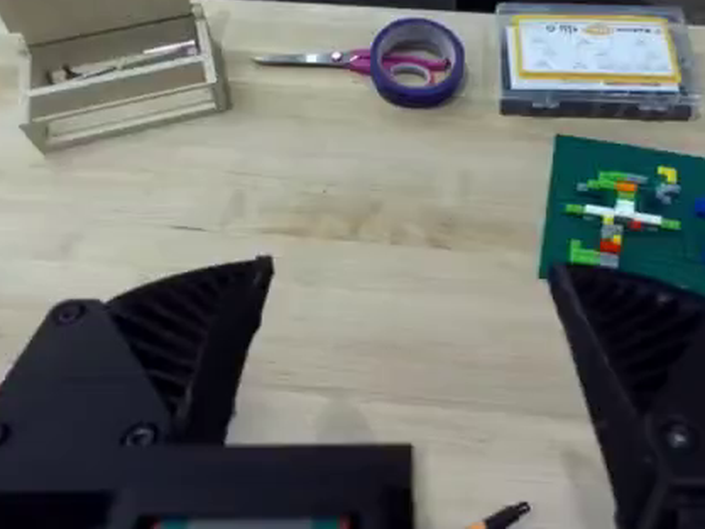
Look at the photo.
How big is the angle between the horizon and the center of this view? 61°
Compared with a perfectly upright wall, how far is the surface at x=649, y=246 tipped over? 87°
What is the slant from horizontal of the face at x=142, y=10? 84°
